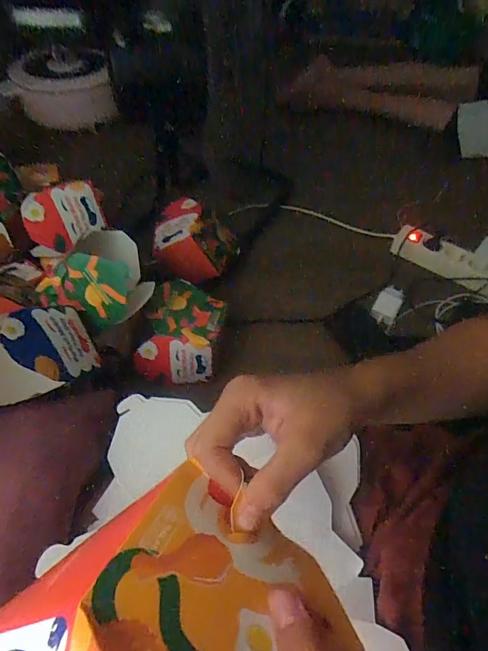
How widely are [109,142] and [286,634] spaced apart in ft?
4.019

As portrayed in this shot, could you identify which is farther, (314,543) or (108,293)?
(108,293)

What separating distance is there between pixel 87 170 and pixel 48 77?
27.1cm

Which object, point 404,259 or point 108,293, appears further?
point 404,259

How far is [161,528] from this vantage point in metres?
0.190

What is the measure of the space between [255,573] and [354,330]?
57.6cm

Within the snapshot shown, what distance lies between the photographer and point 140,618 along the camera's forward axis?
0.156m

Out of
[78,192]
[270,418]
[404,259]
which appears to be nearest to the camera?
[270,418]

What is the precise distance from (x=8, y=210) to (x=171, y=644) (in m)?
0.720

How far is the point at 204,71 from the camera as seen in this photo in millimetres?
618

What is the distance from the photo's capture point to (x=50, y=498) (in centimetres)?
37.7

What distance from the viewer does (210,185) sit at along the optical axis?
1.065 m

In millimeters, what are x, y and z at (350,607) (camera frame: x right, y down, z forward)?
(82, 218, 324)

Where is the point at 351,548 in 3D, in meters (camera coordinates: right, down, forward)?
(0.094, 0.194, 0.363)

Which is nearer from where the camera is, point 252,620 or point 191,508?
point 252,620

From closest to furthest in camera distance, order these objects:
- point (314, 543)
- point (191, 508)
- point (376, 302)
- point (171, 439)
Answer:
point (191, 508) < point (314, 543) < point (171, 439) < point (376, 302)

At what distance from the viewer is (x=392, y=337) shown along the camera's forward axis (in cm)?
72.6

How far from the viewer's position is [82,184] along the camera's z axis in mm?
636

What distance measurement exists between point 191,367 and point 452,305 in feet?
1.609

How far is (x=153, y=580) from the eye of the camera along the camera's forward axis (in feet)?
0.554

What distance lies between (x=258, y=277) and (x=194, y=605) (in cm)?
65.6

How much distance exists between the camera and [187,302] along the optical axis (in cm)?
61.6

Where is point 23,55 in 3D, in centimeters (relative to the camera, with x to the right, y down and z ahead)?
(-53.4, -65.1, 101.2)
